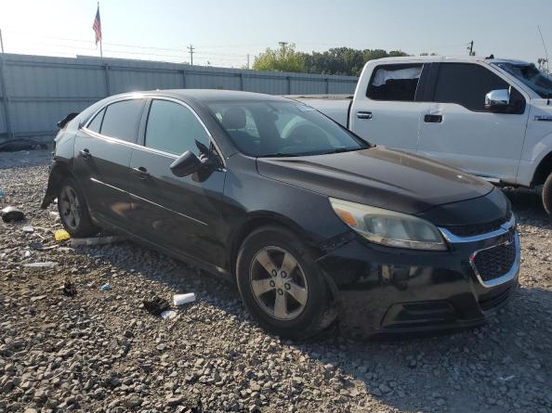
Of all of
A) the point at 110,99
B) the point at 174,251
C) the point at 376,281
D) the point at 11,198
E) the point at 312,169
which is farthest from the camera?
the point at 11,198

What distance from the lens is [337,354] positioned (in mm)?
3185

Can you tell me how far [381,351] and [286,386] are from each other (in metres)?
0.75

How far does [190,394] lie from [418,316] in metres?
1.37

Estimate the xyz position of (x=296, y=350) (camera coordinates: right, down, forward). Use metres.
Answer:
(0.14, 0.93, 3.21)

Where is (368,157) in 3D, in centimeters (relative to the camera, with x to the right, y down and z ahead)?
(73, -39, 389)

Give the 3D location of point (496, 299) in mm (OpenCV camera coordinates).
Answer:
(1373, 578, 3085)

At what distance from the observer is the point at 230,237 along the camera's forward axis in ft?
11.4

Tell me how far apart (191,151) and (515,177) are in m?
4.36

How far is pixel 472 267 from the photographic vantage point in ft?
9.46

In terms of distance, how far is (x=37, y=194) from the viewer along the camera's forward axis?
7773 millimetres

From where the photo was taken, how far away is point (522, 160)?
20.1 ft

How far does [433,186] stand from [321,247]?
2.99 feet

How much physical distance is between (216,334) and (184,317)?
14.3 inches

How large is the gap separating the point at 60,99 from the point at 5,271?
1350 centimetres

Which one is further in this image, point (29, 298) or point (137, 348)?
point (29, 298)

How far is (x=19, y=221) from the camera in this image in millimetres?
6245

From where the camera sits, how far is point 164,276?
174 inches

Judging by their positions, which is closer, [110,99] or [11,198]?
[110,99]

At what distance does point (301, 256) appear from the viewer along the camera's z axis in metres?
3.05

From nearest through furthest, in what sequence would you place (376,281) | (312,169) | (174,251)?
(376,281)
(312,169)
(174,251)

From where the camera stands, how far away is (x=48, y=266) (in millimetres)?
4656

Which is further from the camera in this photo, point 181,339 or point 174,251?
point 174,251
